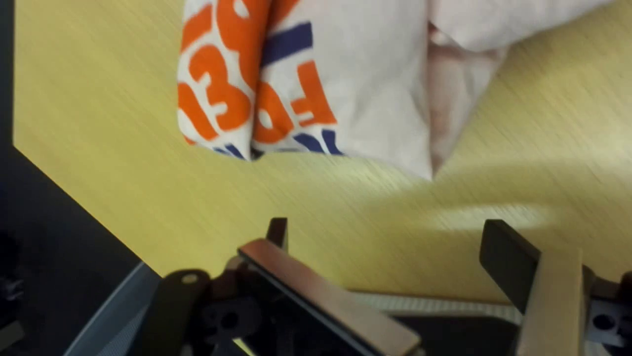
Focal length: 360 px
Find the depth of the point at <144, 209>.
Seen from the camera, the point at <144, 209> lies at a depth of 42.5 centimeters.
Tell me if the basket near <444, 302> is beyond 60 centimeters from the camera. (Y/N)
N
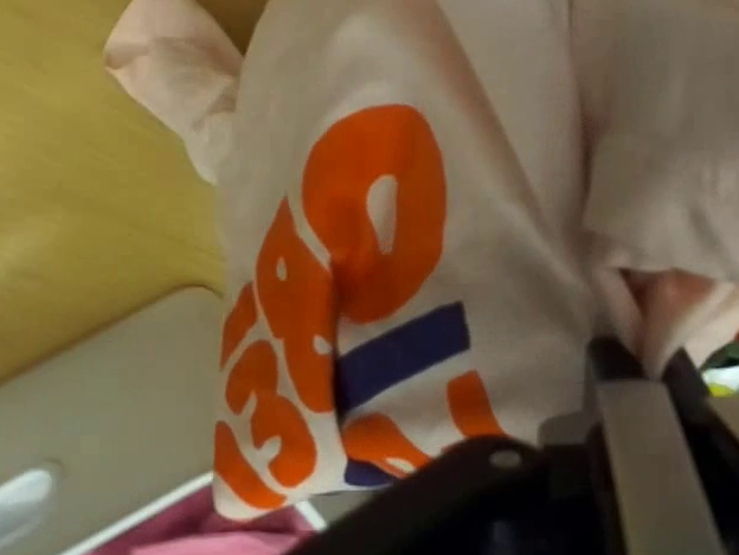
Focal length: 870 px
Find the depth of the point at <164, 38>.
Seen from the camera, the point at <164, 38> lies at a depth of 40.6 centimeters.
Tell me if the pale peach cloth near <479, 237> is beyond 20 centimeters from the camera. (Y/N)
N
